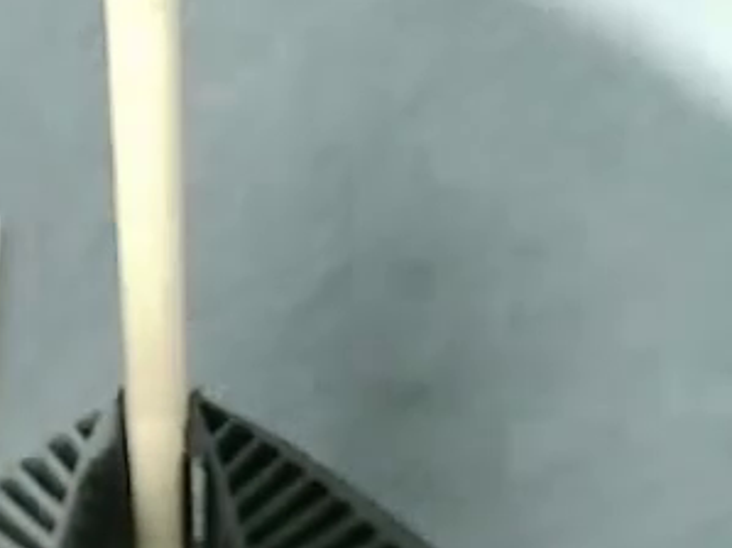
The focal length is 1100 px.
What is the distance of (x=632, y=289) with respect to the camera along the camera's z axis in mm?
427

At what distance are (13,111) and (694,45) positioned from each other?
25.3cm

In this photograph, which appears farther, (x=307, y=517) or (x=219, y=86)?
(x=219, y=86)

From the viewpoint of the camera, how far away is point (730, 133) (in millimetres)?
464

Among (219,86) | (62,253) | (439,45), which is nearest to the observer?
(62,253)

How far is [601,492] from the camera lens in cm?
39.8

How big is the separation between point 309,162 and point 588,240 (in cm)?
11.2

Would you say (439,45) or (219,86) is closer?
(219,86)

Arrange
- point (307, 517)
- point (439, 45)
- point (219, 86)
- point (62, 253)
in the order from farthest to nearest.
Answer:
1. point (439, 45)
2. point (219, 86)
3. point (62, 253)
4. point (307, 517)

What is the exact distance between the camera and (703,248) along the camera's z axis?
0.45 meters

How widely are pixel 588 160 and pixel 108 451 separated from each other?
344 mm

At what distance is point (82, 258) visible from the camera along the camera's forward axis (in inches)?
13.47

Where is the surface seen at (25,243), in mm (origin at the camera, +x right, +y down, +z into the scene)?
(-106, -9, 336)

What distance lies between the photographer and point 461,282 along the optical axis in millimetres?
397

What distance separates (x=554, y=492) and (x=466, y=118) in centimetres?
13.7

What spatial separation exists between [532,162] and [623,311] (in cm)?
6.4

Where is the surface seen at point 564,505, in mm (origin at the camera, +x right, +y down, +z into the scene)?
(66, 78, 391)

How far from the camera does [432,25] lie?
1.380 feet

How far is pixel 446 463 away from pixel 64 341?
0.437ft

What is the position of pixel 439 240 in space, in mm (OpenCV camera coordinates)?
(26, -12, 398)

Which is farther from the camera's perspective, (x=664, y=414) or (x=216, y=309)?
(x=664, y=414)

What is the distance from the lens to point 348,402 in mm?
368

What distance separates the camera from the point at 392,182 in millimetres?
396
